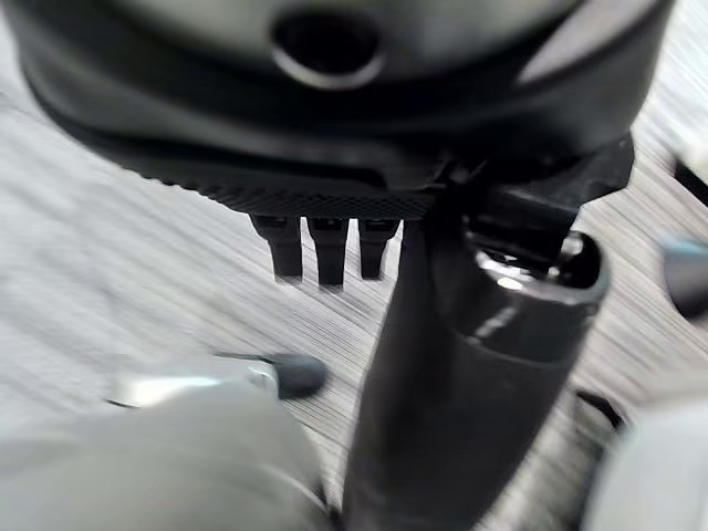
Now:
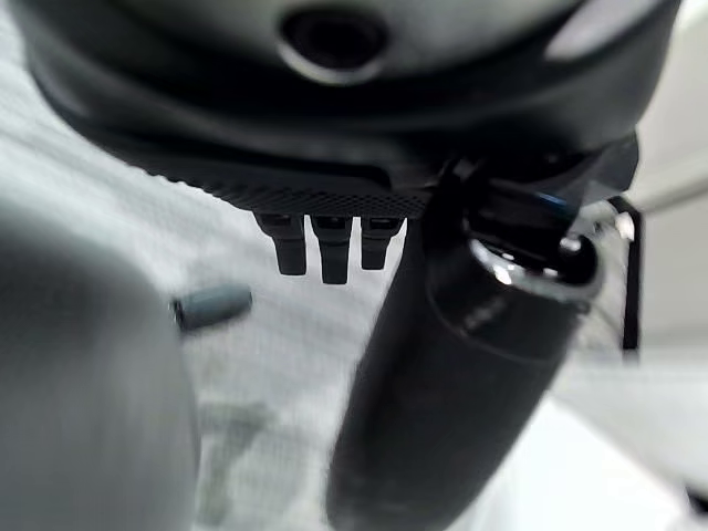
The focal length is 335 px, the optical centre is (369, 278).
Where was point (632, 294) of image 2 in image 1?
out of view
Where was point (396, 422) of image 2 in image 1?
on the gripper
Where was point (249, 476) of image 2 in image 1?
hidden
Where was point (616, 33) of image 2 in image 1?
on the gripper
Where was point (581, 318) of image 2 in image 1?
on the gripper
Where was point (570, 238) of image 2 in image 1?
on the gripper
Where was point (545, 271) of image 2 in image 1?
on the gripper
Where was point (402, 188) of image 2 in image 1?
on the gripper
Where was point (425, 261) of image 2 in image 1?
on the gripper
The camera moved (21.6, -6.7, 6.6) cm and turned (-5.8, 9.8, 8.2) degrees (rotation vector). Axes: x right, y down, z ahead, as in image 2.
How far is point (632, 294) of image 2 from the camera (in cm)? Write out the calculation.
In image 1: out of view, so can't triangulate
Depth by eye ≈ 97.5 cm
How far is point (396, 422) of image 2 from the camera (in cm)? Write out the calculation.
In image 1: it moves with the camera, so can't triangulate
Depth by eye ≈ 7.4 cm
